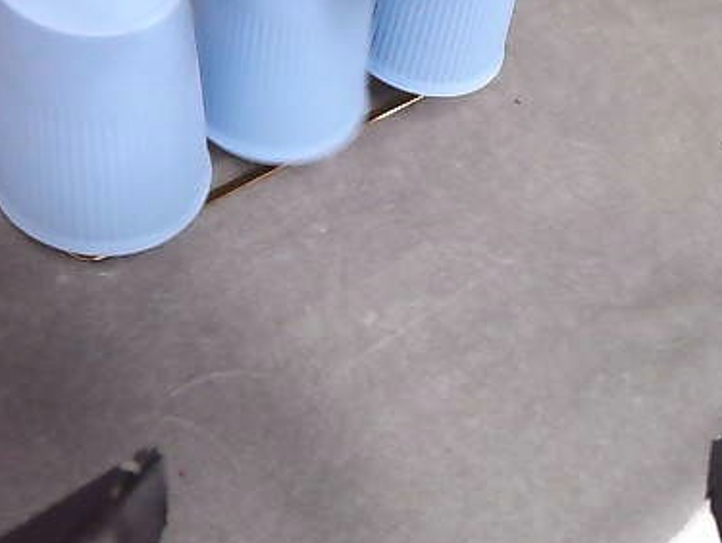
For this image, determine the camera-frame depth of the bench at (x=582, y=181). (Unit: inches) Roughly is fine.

18 in.

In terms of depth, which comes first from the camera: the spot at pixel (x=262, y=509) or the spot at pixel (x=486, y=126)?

The spot at pixel (x=262, y=509).

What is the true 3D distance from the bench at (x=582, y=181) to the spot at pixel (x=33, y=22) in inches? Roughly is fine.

11 in.

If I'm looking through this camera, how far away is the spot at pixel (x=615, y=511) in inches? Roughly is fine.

15 in.

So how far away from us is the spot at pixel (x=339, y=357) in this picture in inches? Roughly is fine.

15 in.

